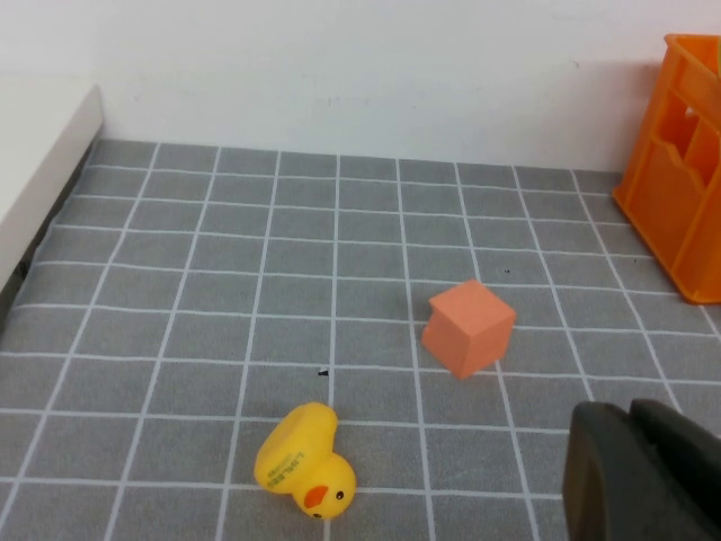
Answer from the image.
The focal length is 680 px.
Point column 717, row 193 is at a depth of 0.427m.
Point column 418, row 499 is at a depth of 0.335m.
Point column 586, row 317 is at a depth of 0.446m.
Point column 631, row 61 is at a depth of 0.532m.
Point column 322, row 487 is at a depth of 0.307m.
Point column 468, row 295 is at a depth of 0.398m.
